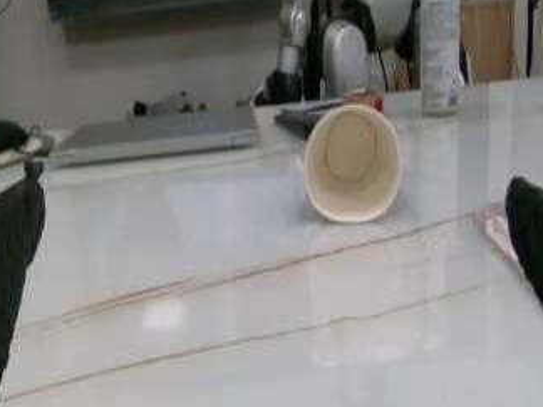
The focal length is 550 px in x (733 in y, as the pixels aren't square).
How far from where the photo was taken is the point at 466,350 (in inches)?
13.88

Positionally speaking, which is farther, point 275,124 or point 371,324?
point 275,124

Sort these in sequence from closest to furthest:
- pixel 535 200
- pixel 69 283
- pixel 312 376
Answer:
pixel 535 200
pixel 312 376
pixel 69 283

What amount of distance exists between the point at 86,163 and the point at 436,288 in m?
0.53

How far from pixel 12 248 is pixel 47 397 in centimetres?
26.6

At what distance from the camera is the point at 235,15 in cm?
250.7

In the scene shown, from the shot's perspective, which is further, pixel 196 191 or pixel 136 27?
pixel 136 27

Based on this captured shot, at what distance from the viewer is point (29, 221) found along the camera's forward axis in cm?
10.8

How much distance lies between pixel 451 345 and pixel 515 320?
0.170 feet

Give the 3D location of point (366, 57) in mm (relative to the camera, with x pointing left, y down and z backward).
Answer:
(-188, -222, -1112)

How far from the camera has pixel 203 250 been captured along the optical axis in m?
0.50

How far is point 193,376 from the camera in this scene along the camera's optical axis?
347mm

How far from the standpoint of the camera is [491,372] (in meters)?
0.34

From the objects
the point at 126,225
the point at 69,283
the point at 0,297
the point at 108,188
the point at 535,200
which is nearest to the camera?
the point at 0,297

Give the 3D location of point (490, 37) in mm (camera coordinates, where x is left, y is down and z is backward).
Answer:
(-899, -519, -2325)

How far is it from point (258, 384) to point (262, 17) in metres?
2.30

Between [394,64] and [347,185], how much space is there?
77.9 cm

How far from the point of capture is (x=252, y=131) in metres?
0.77

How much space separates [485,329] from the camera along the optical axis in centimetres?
37.2

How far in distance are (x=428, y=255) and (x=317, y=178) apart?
118 millimetres

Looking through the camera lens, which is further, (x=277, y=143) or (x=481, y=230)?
(x=277, y=143)

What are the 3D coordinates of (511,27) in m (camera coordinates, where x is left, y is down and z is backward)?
(-0.989, -0.549, -2.328)

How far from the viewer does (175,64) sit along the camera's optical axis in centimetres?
253.5
